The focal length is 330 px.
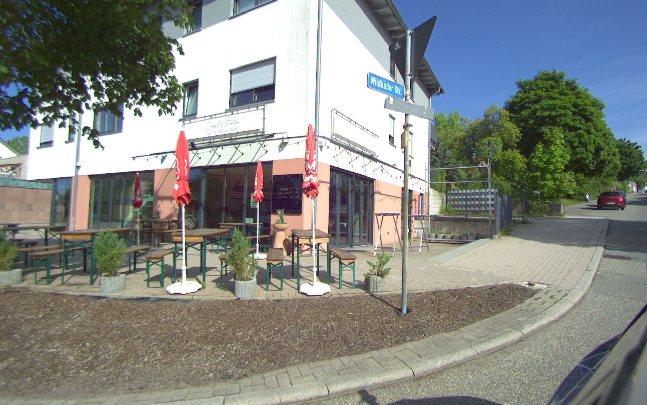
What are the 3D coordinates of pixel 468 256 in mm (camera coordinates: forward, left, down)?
(7555, -3371, 1248)

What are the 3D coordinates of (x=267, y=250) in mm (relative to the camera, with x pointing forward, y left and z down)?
(9118, 1414, 1369)

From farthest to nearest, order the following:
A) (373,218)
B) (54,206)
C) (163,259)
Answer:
(54,206) → (373,218) → (163,259)

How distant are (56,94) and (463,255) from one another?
8759 millimetres

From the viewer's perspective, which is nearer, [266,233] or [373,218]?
[266,233]

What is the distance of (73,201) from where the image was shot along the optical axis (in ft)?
49.5

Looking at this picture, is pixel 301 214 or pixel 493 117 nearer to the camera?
pixel 301 214

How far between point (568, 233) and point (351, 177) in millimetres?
7857

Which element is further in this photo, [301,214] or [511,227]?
[511,227]

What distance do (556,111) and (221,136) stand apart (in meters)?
25.4

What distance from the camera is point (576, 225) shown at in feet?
44.6

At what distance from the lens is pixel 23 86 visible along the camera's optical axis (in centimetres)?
541

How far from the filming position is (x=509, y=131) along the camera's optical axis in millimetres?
24688

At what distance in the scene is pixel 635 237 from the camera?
1047 cm

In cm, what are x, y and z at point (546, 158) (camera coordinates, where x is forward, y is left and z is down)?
(2044, -1387, -237)

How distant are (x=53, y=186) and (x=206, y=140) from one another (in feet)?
37.1

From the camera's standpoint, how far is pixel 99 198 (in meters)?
14.3

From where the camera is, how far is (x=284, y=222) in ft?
27.9

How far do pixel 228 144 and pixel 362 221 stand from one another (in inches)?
218

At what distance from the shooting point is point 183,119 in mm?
11342

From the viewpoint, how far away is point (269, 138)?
9380 mm

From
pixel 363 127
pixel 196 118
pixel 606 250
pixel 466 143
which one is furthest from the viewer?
pixel 466 143

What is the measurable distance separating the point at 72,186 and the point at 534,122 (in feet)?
99.7
